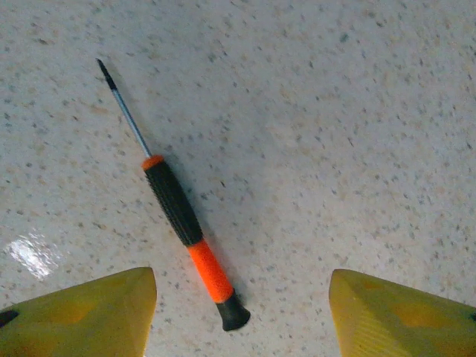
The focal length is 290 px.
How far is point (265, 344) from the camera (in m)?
0.16
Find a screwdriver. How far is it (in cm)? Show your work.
Position in the image: (164, 184)
Edge pixels: (157, 199), (180, 187)
Apparent span = √((180 − 157)² + (199 − 187)²) = 26 px
Real span ≈ 1.3 cm
Distance from the camera = focal length × real span ÷ apparent span = 290 × 1.3 ÷ 26 = 14.5 cm
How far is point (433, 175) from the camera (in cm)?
16.4
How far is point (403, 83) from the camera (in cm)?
15.6
